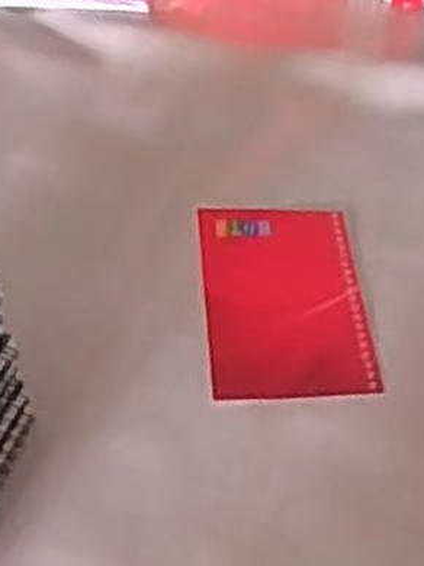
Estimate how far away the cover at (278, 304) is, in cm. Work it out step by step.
Opposite edges: (289, 209), (289, 398)
True size ≈ 9.7 cm
Size in the image = 398 − 209 = 189 px
Focal length ≈ 1030 px
Distance from the camera = focal length × true size / size in the image = 1030 × 9.7 / 189 = 52.9 cm
